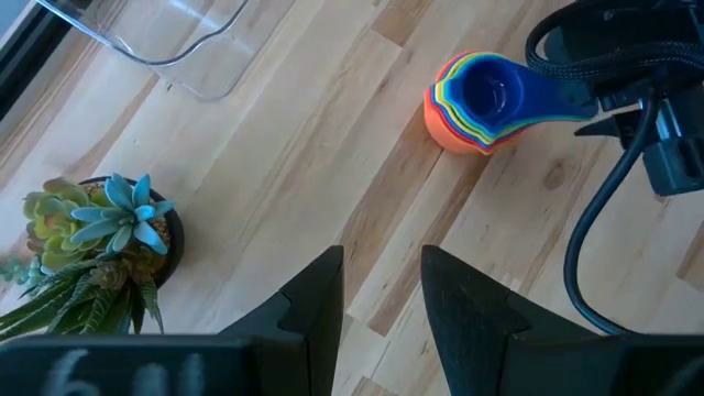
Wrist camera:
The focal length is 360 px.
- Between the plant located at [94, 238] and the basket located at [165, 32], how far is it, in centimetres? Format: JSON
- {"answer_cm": 21.3}
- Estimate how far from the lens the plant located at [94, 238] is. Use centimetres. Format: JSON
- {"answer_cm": 24.4}
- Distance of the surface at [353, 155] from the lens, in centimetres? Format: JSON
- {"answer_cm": 34.5}
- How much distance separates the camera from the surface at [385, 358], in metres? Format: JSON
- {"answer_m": 0.332}
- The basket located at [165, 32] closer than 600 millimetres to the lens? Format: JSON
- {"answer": true}
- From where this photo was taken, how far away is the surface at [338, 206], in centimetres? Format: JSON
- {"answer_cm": 34.0}
